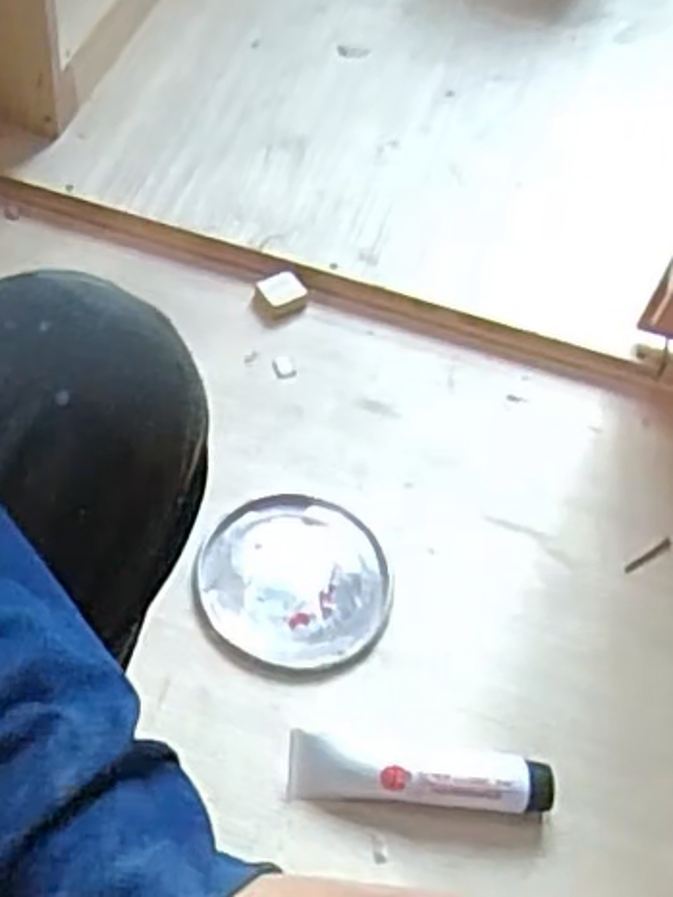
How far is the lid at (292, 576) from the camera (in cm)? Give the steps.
Endpoints: (192, 586), (393, 586)
Actual size ≈ 15.7 cm
Apparent size = 393 − 192 = 201 px
Focal length ≈ 1080 px
Depth = focal length × actual size ÷ apparent size = 1080 × 15.7 ÷ 201 = 84.4 cm
